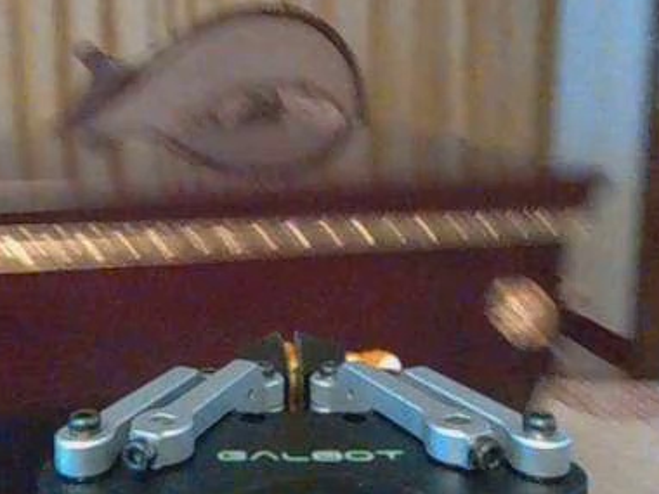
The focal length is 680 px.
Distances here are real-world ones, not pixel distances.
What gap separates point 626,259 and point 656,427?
1.562 ft

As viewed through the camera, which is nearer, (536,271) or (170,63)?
(536,271)

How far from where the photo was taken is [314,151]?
1.974ft

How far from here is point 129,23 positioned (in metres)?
2.303

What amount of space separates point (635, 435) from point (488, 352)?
145.4 cm

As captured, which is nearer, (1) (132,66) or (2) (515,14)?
(1) (132,66)

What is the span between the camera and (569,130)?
230.7cm

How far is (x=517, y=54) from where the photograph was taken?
8.967 ft

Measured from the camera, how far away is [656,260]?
6.510 feet

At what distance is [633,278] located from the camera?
79.57 inches

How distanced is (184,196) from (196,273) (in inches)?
2.00

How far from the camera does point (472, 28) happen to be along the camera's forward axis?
2650 millimetres

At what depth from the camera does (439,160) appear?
0.545 metres

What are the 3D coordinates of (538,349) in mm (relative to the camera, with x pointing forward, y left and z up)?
(513, -148, -72)

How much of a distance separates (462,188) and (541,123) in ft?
8.225

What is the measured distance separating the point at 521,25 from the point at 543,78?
0.230m

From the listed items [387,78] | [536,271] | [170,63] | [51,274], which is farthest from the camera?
[387,78]

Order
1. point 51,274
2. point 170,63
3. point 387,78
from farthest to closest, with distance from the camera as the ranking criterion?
point 387,78
point 170,63
point 51,274

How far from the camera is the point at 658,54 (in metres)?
1.848

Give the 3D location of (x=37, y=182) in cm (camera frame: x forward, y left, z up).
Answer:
(43.1, 19.4, 4.2)

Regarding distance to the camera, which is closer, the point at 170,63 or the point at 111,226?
the point at 111,226

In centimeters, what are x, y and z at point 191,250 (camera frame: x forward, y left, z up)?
(43.4, 8.9, -0.2)

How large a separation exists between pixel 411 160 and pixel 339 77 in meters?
1.525
